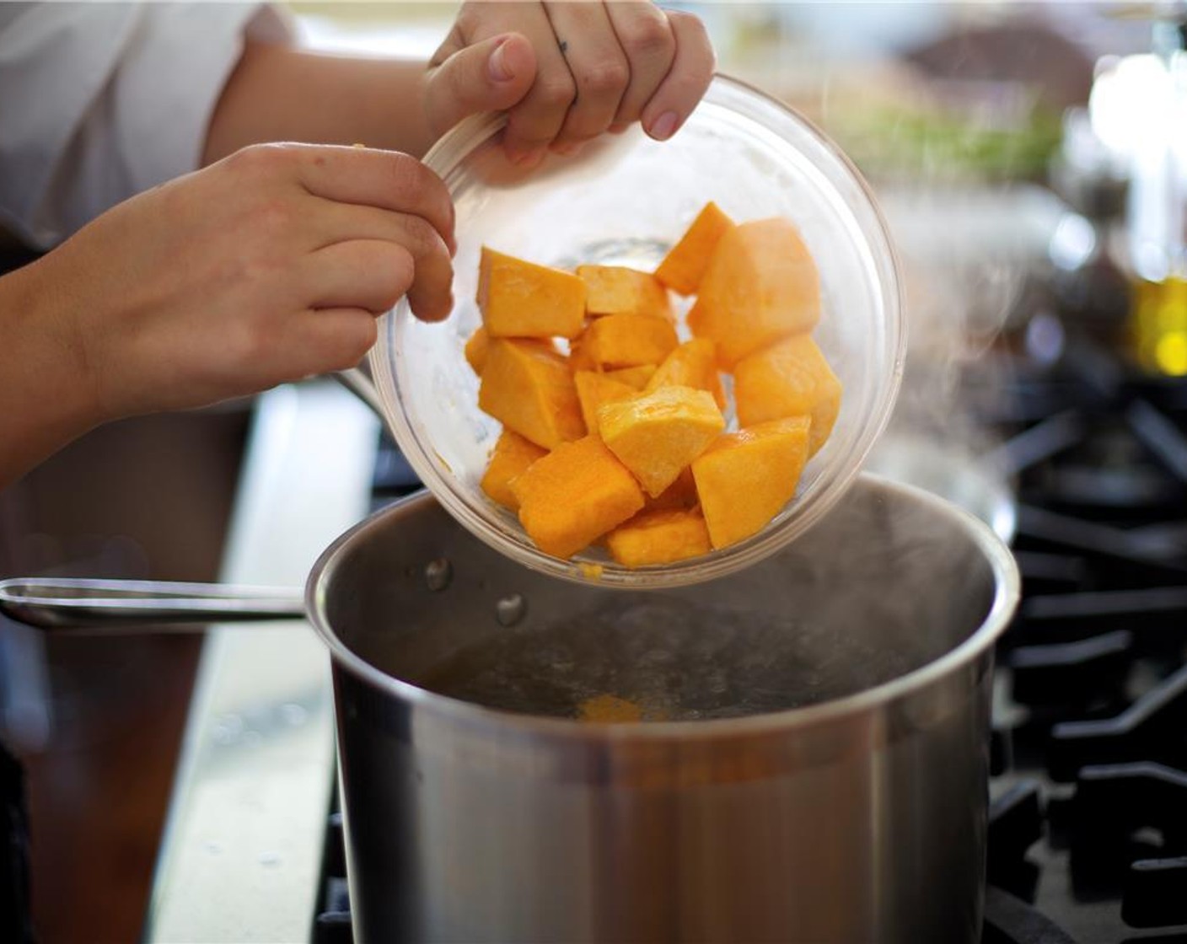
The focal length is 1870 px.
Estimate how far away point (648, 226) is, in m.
0.68
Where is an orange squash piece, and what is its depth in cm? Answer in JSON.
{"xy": [756, 290], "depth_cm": 60.3}
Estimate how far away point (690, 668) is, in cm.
61.7
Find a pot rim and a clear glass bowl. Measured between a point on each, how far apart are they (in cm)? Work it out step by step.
Pot rim: pixel (685, 728), depth ≈ 45.0 cm
Clear glass bowl: pixel (640, 233), depth ≈ 67.9 cm
Gap in the image plane ≈ 14.8 cm
Depth gap = 67.9 - 45.0 = 22.9 cm
Distance = √(gap in the image plane² + depth gap²) = √(14.8² + 22.9²) = 27.3 cm
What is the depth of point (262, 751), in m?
0.68
